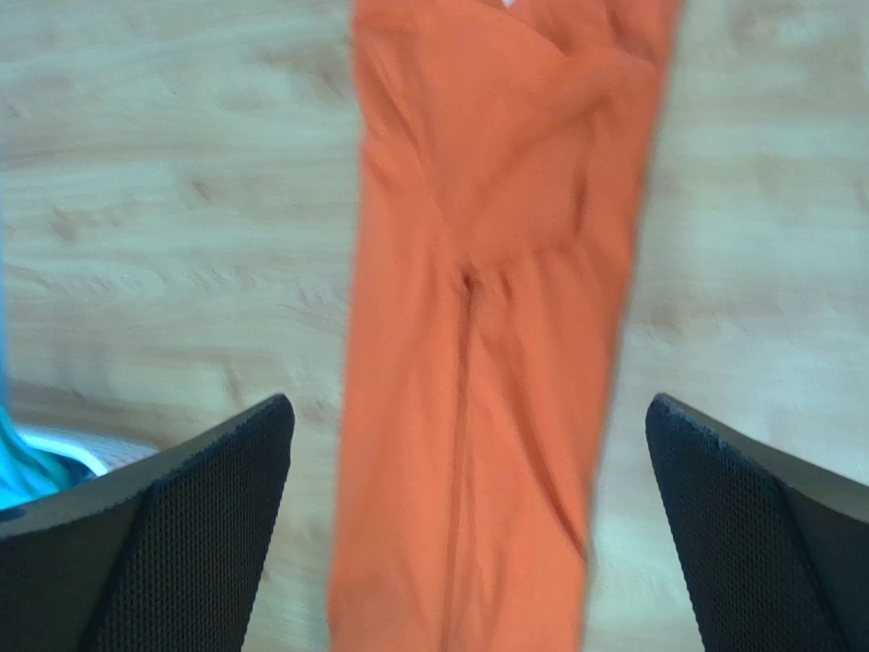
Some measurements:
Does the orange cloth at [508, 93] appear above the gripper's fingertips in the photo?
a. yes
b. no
a. yes
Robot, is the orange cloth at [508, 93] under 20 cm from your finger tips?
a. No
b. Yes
a. No
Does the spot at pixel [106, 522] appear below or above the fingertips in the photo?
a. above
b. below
b. below
